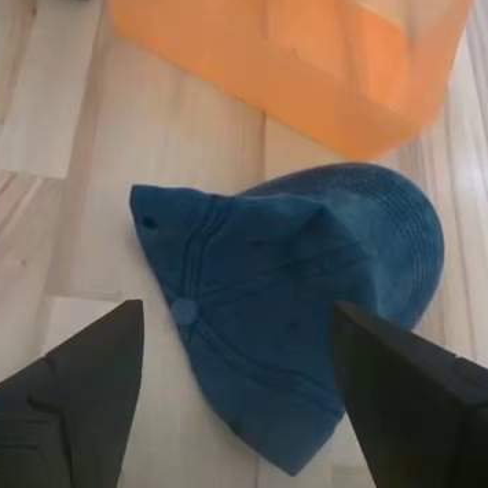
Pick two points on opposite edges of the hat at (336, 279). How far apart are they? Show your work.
Real size: about 18.8 cm
Endpoints: (183, 343), (442, 235)
Size in the image = sqrt((442 - 183)^2 + (343 - 235)^2) = 281 px
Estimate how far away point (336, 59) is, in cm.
39.1
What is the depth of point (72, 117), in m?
0.32
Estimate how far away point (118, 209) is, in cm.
30.5
